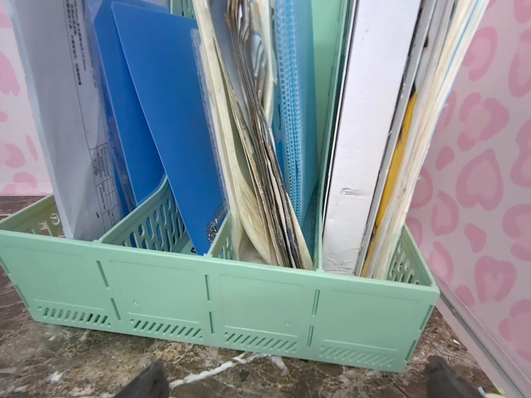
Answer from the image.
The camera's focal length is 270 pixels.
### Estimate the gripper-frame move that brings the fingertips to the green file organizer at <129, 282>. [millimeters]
It's 127 mm to the left, 37 mm down and 98 mm forward in the gripper's frame.

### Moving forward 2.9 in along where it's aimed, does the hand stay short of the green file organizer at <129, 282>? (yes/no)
yes

